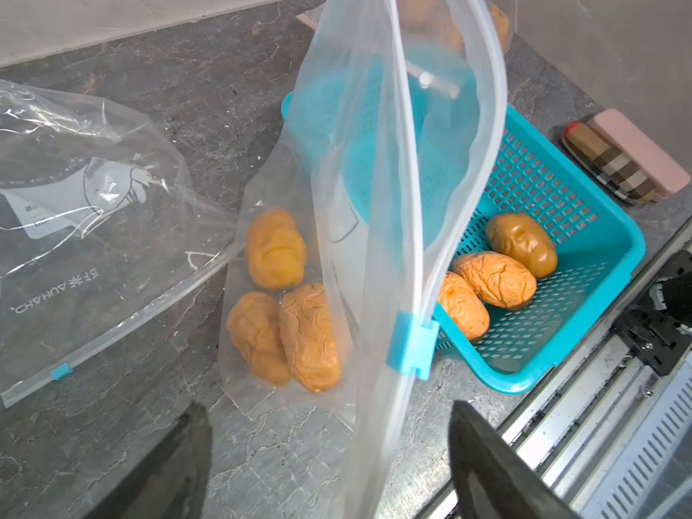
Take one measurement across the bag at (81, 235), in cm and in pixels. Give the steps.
True size ~ 30.0 cm
Edge pixels: (6, 81), (129, 331)
Size in the image = sqrt((129 - 6)**2 + (331 - 81)**2) = 279 px
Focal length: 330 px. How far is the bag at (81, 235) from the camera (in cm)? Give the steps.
Depth = focal length * true size / size in the image = 330 * 30.0 / 279 = 35.5 cm
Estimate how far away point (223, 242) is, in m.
0.386
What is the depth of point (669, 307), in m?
0.418
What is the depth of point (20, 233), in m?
0.340
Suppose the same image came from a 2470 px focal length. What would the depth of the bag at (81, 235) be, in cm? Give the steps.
Depth = focal length * true size / size in the image = 2470 * 30.0 / 279 = 265.6 cm
